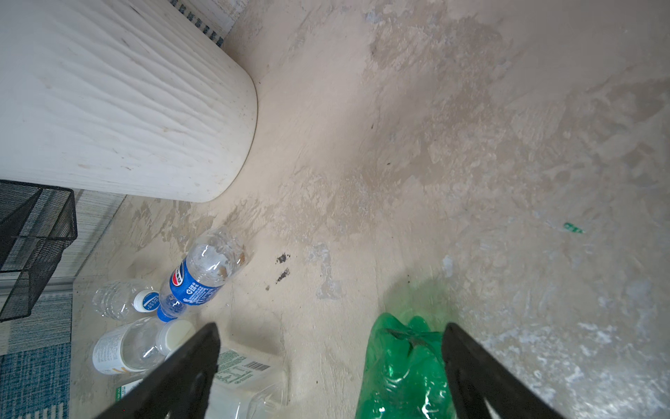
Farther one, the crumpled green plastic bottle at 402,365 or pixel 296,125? Pixel 296,125 is further.
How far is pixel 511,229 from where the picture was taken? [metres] Roughly 0.168 metres.
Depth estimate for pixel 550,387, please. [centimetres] Looks like 14.6 centimetres.
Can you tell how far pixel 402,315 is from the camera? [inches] 7.8 inches from the camera.
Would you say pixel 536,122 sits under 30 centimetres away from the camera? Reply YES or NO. YES
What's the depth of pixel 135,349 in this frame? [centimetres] Its depth is about 32.3 centimetres.
